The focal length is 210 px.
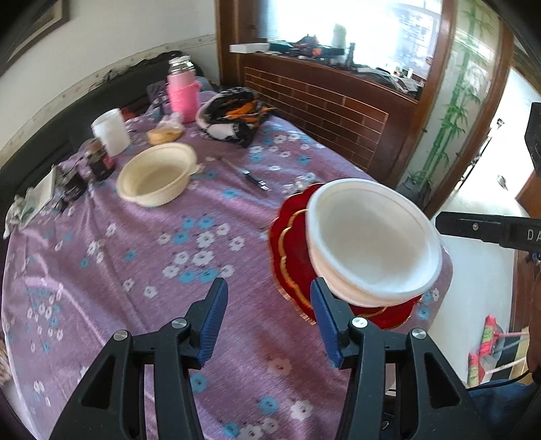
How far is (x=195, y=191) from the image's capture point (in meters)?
0.327

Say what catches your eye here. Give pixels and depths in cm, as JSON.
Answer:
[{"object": "cream bowl", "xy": [156, 174], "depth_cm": 35.2}]

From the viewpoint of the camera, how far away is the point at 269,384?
169 mm

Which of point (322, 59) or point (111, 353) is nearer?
point (111, 353)

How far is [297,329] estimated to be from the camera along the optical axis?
0.210m

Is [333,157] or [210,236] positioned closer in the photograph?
[210,236]

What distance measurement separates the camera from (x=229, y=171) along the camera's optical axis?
0.356 meters

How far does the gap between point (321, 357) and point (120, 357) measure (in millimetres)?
200

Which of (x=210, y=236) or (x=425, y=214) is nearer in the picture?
(x=210, y=236)

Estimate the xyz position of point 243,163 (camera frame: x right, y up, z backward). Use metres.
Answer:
(-0.049, 0.119, -0.373)

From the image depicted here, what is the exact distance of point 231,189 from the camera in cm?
32.9

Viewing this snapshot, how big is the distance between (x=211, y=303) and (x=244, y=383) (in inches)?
5.82

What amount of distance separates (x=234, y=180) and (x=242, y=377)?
0.951ft

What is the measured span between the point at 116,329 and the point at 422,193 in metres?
1.241

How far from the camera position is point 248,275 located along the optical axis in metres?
0.250

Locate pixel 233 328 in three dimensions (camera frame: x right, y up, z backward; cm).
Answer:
(-4.1, -11.2, -21.0)

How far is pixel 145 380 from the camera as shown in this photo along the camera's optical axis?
15.1 centimetres

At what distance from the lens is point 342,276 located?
0.147 meters
